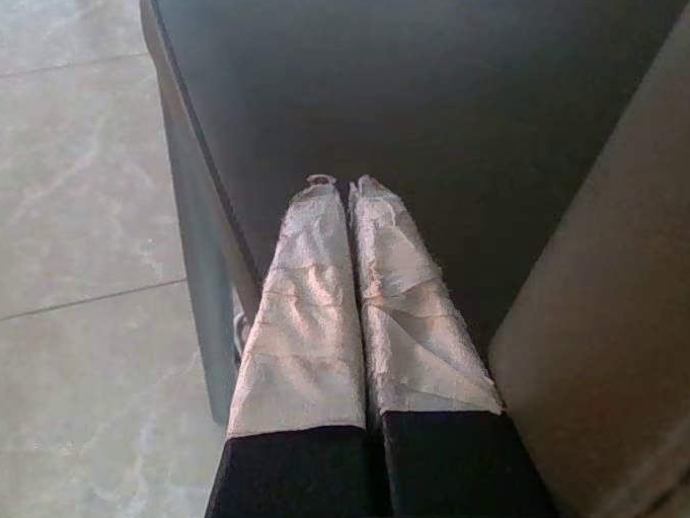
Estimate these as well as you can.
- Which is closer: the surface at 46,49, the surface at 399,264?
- The surface at 399,264.
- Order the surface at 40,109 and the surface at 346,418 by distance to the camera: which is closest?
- The surface at 346,418.
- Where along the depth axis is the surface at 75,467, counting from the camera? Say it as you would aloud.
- Seventy-seven centimetres.
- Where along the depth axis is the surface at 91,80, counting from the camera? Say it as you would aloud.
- One hundred twenty-six centimetres.
